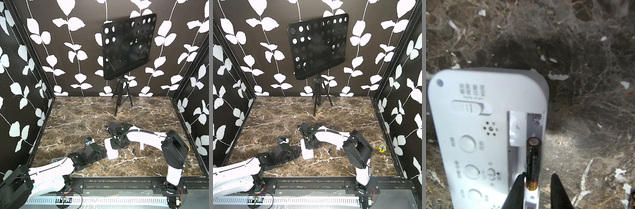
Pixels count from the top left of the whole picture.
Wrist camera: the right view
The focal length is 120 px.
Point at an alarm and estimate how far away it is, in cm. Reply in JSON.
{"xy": [478, 129], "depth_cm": 7.7}
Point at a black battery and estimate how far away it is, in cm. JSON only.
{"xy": [533, 159], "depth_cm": 8.1}
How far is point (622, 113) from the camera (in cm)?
11.2
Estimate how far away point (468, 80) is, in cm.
6.8
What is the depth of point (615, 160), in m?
0.13
